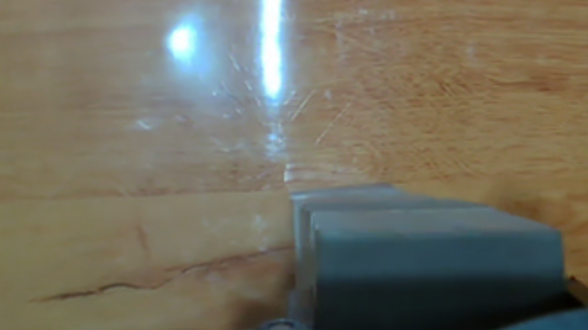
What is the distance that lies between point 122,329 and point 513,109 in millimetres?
272

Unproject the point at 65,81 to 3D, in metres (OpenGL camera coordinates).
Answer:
(-0.138, 0.051, -0.487)

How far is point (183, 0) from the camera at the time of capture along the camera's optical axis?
487 mm

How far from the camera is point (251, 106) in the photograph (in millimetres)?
491

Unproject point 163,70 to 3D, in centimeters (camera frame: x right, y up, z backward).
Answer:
(-7.9, 5.8, -48.8)

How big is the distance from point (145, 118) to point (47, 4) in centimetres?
9.1

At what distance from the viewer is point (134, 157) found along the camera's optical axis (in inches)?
19.27

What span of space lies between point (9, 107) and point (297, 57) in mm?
176

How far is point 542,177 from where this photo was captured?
1.630 ft

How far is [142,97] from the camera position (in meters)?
0.489

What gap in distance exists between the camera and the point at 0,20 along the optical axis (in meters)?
0.485

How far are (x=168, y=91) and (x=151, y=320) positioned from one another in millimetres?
138

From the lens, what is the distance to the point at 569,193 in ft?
1.632

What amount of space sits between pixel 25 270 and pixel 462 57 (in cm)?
29.3

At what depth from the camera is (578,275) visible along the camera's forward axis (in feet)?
1.638

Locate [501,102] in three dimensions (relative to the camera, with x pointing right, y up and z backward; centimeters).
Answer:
(12.7, 3.8, -49.5)

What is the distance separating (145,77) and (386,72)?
0.147m

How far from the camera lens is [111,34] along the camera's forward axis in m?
0.487
